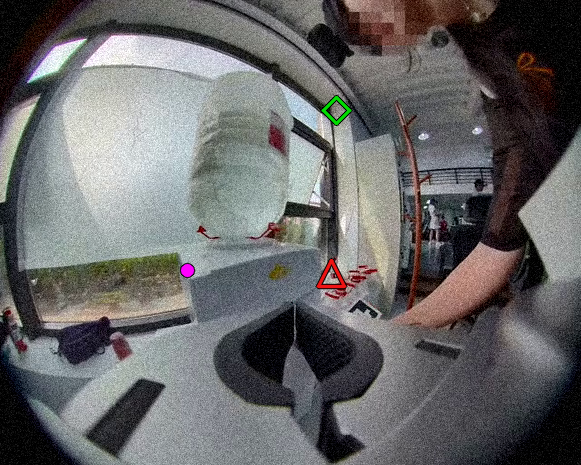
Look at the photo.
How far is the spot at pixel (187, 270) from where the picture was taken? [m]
0.160
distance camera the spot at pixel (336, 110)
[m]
1.406
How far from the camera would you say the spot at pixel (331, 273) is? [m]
1.246
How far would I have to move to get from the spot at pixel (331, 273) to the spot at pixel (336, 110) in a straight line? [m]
2.032
